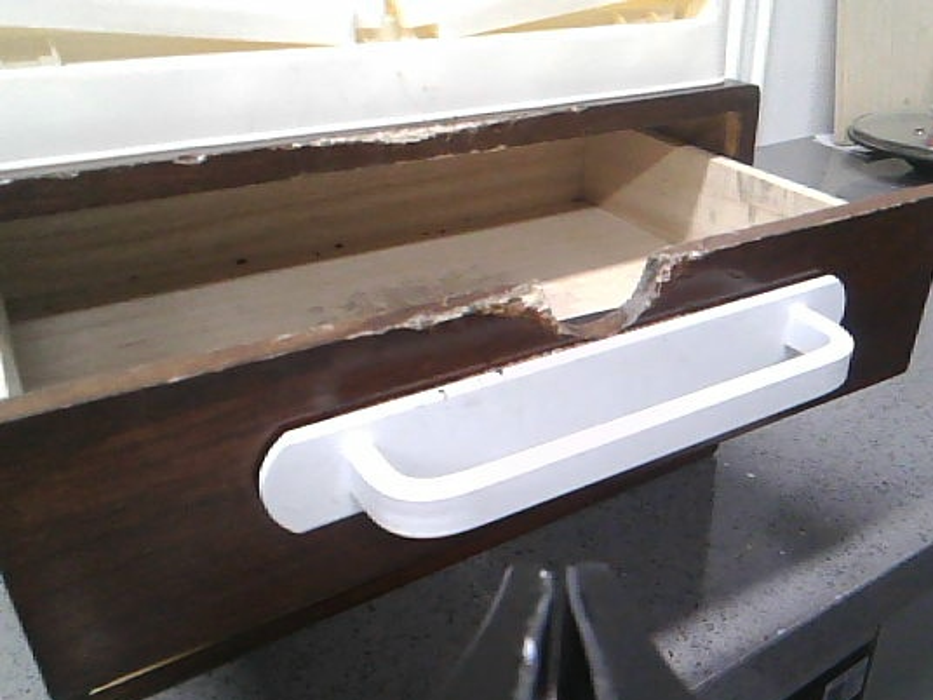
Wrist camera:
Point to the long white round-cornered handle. column 575, row 408
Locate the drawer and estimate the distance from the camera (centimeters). column 524, row 316, 23.5 cm
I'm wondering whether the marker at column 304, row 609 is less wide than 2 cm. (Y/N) not in the image
